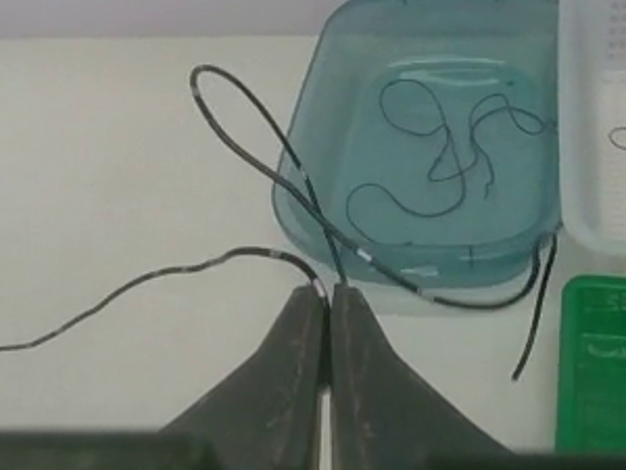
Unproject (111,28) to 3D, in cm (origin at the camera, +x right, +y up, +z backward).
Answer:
(-26.5, 27.3, -106.8)

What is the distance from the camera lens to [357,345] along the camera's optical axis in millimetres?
108

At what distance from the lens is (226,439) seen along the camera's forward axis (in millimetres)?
78

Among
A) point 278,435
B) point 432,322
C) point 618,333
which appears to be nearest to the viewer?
point 278,435

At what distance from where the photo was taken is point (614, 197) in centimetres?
73.7

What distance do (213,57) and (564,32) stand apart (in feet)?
1.455

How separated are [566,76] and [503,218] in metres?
0.139

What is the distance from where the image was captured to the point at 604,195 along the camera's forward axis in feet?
2.420

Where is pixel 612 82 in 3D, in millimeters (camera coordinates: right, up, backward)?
(314, 160, -837)

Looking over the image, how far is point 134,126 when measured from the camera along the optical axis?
3.112 feet

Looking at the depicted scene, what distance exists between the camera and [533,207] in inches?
29.25

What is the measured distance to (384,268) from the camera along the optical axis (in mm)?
650

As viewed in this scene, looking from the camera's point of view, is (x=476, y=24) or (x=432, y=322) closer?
(x=432, y=322)

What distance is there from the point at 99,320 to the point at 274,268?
17.2 cm

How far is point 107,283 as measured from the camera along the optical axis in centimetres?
80.0

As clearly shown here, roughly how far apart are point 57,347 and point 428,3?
0.524 m

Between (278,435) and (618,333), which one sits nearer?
(278,435)

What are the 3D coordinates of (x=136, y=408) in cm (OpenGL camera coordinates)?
(-15.0, -14.7, -70.2)

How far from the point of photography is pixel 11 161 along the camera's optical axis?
37.33 inches

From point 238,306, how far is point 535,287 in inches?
10.43

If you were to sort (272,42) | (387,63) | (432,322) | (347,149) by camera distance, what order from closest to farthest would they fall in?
(432,322)
(347,149)
(387,63)
(272,42)

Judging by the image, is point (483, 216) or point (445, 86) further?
point (445, 86)

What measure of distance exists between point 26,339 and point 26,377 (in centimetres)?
4.3
